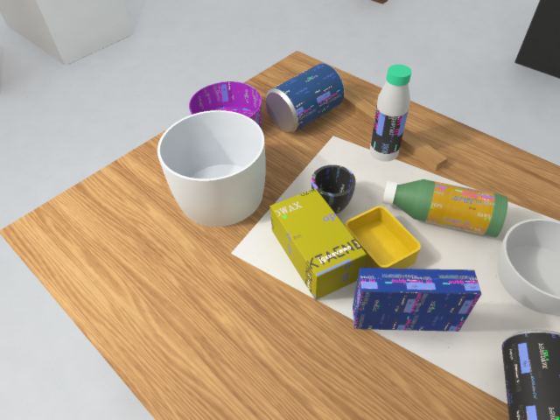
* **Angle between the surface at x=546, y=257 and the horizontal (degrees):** 0 deg
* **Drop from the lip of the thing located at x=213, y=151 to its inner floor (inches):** 3.6 inches
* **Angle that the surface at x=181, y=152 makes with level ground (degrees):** 86 deg
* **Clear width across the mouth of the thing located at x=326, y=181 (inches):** 1.9 inches
